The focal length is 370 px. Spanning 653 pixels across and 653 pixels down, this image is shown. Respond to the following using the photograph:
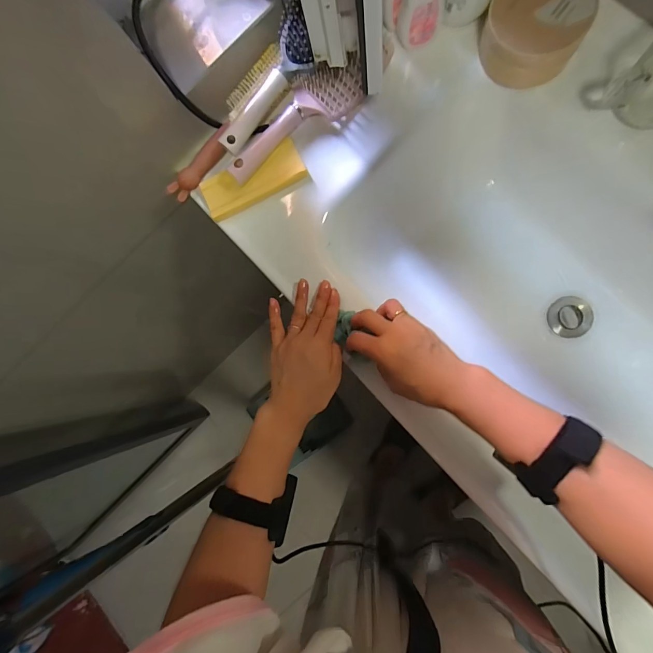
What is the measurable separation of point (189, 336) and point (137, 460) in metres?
0.790

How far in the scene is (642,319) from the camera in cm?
48.2

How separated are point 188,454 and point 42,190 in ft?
3.019

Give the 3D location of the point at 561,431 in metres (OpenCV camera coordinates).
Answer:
(0.179, 0.080, 0.279)

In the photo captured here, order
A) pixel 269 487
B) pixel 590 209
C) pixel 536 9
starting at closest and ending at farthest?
pixel 269 487, pixel 536 9, pixel 590 209

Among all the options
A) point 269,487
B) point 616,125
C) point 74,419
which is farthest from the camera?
point 74,419

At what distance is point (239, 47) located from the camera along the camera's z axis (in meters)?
0.431

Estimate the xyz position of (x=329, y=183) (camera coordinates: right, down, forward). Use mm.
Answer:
(4, -180, 464)

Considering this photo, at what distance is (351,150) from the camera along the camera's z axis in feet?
1.517

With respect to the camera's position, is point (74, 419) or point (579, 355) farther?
point (74, 419)

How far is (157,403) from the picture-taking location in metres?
1.121

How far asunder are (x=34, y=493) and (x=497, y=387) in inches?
63.68

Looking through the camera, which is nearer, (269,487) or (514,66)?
(269,487)

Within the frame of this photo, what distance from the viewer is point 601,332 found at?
0.511 m

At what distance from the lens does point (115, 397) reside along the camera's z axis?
0.961 metres

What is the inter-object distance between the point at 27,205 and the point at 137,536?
2.011ft

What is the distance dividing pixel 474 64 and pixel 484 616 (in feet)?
2.062

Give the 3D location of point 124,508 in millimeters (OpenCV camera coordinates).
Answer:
(-674, 605, 1223)

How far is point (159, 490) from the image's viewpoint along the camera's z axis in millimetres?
1241

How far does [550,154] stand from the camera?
475mm

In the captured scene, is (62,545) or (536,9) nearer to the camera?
(536,9)

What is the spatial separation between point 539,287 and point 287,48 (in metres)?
0.448

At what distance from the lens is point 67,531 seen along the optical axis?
1.357 m
